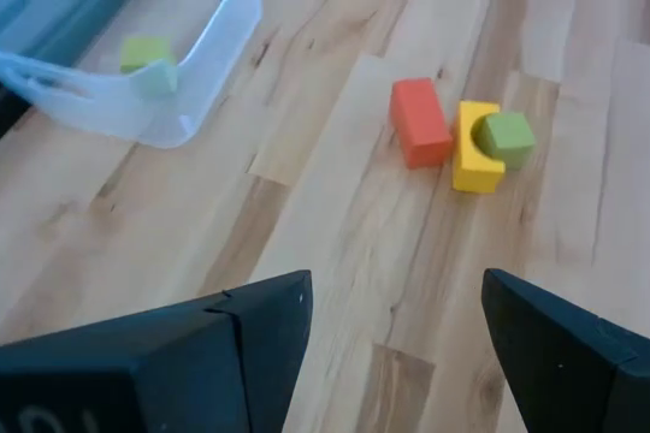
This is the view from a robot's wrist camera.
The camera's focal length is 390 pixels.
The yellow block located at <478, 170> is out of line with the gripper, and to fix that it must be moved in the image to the left.
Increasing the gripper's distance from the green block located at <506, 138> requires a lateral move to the left.
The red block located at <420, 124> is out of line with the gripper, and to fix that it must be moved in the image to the left.
